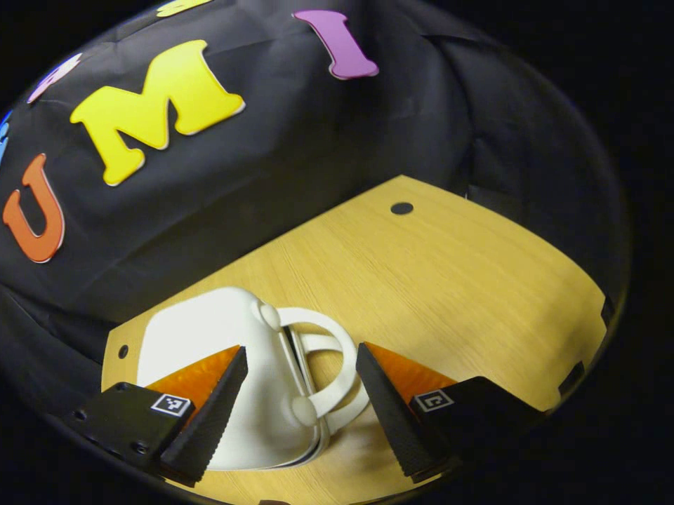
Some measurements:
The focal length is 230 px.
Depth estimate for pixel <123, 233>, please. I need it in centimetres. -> 29.9
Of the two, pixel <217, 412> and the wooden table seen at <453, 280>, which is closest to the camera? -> pixel <217, 412>
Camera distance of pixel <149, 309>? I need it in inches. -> 16.8
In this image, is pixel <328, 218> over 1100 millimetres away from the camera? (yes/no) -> no
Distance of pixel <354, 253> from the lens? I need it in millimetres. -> 451
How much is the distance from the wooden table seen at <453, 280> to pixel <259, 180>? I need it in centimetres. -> 42.8
